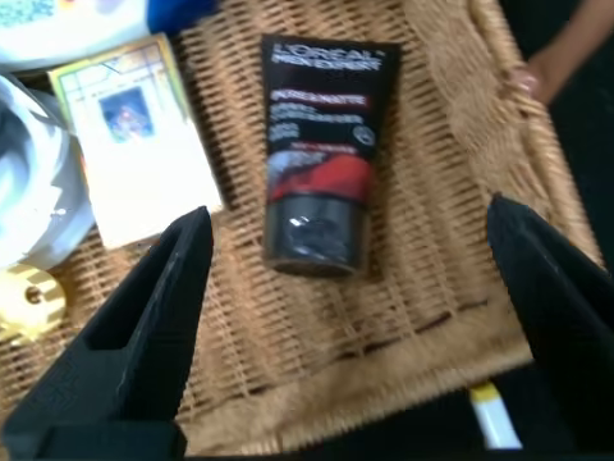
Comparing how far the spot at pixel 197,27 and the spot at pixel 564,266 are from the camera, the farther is the spot at pixel 197,27.
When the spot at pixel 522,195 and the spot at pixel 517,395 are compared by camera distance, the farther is the spot at pixel 517,395.
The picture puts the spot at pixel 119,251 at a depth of 22.5 centimetres.
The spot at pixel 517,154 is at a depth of 17.2 centimetres.
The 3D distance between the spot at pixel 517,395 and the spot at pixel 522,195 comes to 11.1 centimetres.
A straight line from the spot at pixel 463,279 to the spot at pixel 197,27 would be 20.1 centimetres long.
